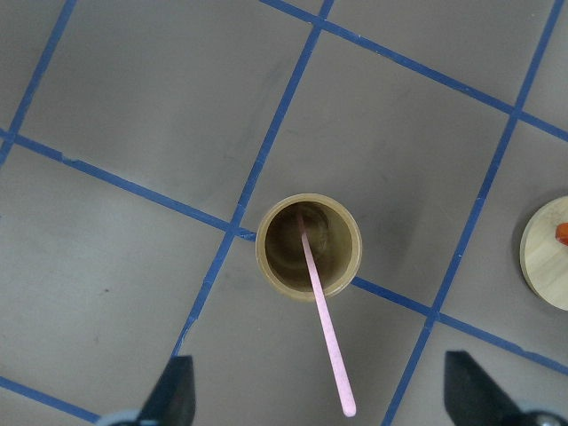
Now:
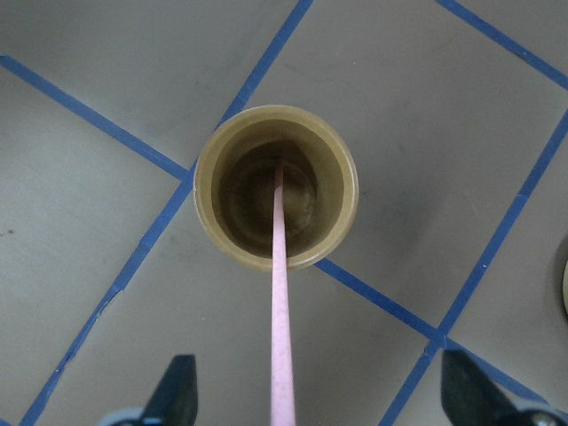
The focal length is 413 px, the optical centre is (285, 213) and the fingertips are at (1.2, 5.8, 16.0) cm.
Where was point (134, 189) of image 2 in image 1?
[191, 243]
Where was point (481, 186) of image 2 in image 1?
[448, 197]
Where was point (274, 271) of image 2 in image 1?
[318, 302]
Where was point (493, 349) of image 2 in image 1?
[474, 315]
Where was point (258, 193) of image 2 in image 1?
[285, 233]
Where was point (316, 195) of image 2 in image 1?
[328, 227]
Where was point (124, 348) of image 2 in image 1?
[206, 360]
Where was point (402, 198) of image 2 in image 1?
[391, 216]
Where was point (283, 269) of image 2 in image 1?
[323, 300]
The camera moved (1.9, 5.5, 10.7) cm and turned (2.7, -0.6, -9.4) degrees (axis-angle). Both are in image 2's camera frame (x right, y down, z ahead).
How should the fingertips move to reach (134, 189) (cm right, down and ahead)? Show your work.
Match in image 1: (191, 243)
Lens distortion: small
With the camera's turn undone = (191, 243) rotated by (-2.7, 0.6, 9.4) degrees = (190, 247)
Disparity in y = 247 - 189 = 58 px
Pixels from centre = 247 - 213 = 34 px
Depth = (focal length * move down - pixels from centre * move ahead) / disparity = (413 * 5.5 - 34 * 10.7) / 58 = (2271.5 - 363.8) / 58 = 1907.7 / 58 = 32.9 cm
Right of the camera = (x - centre x) * depth / focal length = (134 - 285) * 32.9 / 413 = -12.0 cm
Down from the camera = (y - centre y) * depth / focal length = (189 - 213) * 32.9 / 413 = -1.9 cm
From the fingertips = (right, down, depth) - fingertips = (-12.0, -1.9, 32.9) - (1.2, 5.8, 16.0) = (-13.2, -7.7, 16.9) cm
Between the fingers? no
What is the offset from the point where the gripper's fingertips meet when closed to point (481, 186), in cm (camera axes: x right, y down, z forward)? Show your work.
Match in image 1: (448, 197)
Lens distortion: small
With the camera's turn undone = (448, 197) rotated by (-2.7, 0.6, 9.4) degrees = (452, 244)
Disparity in y = 244 - 186 = 58 px
Pixels from centre = 244 - 213 = 31 px
Depth = (focal length * move down - pixels from centre * move ahead) / disparity = (413 * 5.5 - 31 * 10.7) / 58 = (2271.5 - 331.7) / 58 = 1939.8 / 58 = 33.4 cm
Right of the camera = (x - centre x) * depth / focal length = (481 - 285) * 33.4 / 413 = 15.9 cm
Down from the camera = (y - centre y) * depth / focal length = (186 - 213) * 33.4 / 413 = -2.2 cm
From the fingertips = (right, down, depth) - fingertips = (15.9, -2.2, 33.4) - (1.2, 5.8, 16.0) = (14.7, -8.0, 17.4) cm
Between the fingers? no
